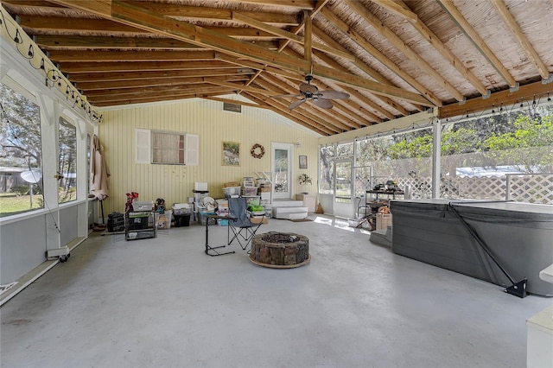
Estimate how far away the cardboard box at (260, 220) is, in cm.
444.9
